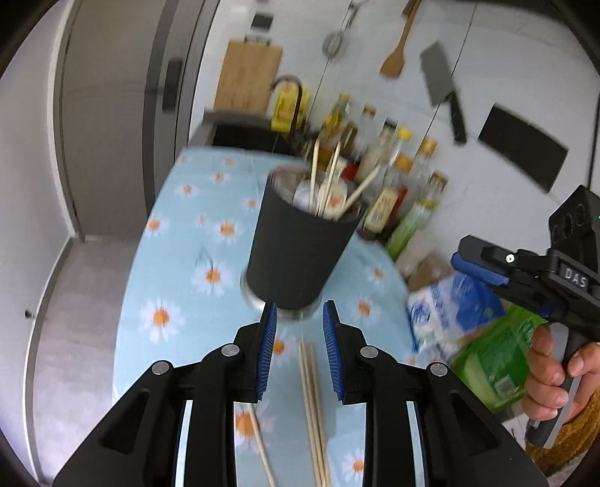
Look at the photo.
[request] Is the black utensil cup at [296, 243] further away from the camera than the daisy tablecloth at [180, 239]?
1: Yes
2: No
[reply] 2
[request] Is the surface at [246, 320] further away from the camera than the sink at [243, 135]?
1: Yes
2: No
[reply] 2
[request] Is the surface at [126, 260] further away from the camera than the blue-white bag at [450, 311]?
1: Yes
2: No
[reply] 1
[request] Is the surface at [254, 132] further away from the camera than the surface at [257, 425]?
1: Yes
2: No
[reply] 1
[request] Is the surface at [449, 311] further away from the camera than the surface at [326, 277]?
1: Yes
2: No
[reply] 1
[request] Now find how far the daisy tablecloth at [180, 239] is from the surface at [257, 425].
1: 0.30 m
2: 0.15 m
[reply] 1
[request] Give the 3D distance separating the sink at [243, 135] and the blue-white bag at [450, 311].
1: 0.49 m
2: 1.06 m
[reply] 2
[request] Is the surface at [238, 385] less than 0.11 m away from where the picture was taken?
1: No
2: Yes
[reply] 2
